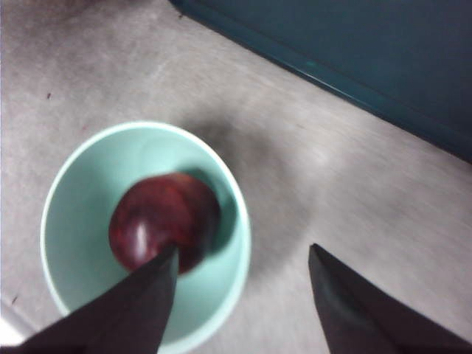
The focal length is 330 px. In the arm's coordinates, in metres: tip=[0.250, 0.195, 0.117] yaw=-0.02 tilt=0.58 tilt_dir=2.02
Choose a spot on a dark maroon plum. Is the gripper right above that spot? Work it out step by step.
Dark maroon plum: at (171, 208)
Going straight down, the gripper lands at: (283, 242)
Gap right in the image ≈ -0.051 m
Gap up in the image ≈ 0.019 m
Image right, in the arm's axes = (cos(yaw), sin(yaw)) = (cos(-0.02), sin(-0.02)) = (1.000, -0.020)
Image up, in the arm's axes = (-sin(yaw), cos(yaw)) = (0.020, 1.000)
Move = gap right × image right + gap up × image up = -0.051 × (1.000, -0.020) + 0.019 × (0.020, 1.000) = (-0.051, 0.020) m
Target = tip + move = (0.250, 0.195) + (-0.051, 0.020) = (0.199, 0.215) m
Distance to move = √((-0.051)² + 0.020²) = 0.055 m
Lined up (within 0.02 m)? 0.055 ≥ 0.02, so no
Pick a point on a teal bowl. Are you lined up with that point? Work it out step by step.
Teal bowl: at (128, 153)
Going straight down, the gripper lands at: (283, 242)
Gap right in the image ≈ -0.090 m
Gap up in the image ≈ 0.053 m
Image right, in the arm's axes = (cos(yaw), sin(yaw)) = (cos(-0.02), sin(-0.02)) = (1.000, -0.020)
Image up, in the arm's axes = (-sin(yaw), cos(yaw)) = (0.020, 1.000)
Move = gap right × image right + gap up × image up = -0.090 × (1.000, -0.020) + 0.053 × (0.020, 1.000) = (-0.089, 0.055) m
Target = tip + move = (0.250, 0.195) + (-0.089, 0.055) = (0.161, 0.250) m
Distance to move = √((-0.089)² + 0.055²) = 0.105 m
Lined up (within 0.02 m)? 0.105 ≥ 0.02, so no
